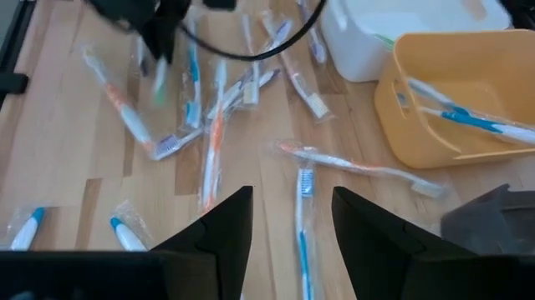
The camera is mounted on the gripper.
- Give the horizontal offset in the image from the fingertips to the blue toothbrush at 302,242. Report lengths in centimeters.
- 2.3 cm right
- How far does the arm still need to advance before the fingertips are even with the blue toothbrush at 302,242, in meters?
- About 0.119 m
